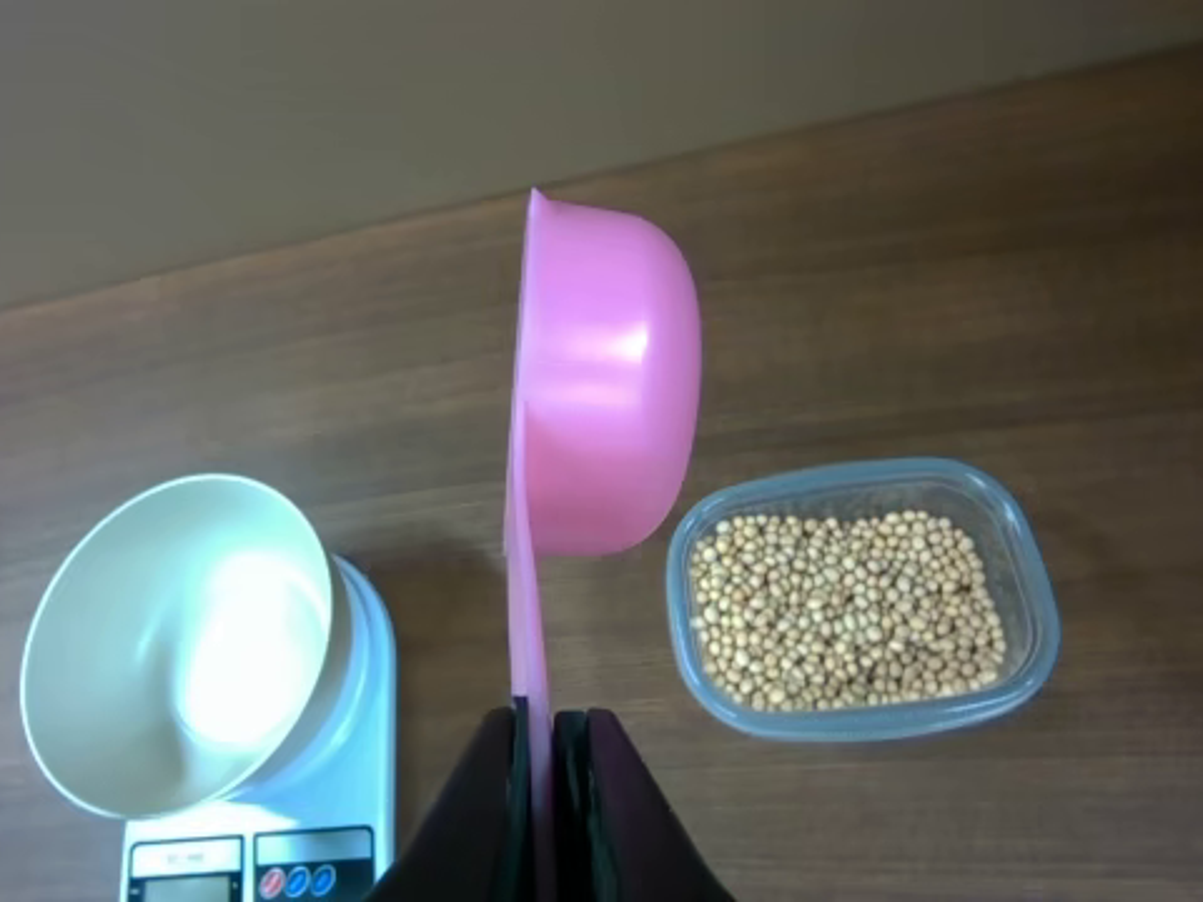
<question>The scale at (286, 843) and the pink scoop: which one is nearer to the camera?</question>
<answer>pink scoop</answer>
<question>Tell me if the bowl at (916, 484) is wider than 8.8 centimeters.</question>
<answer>Yes</answer>
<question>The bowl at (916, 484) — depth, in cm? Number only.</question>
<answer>38.0</answer>
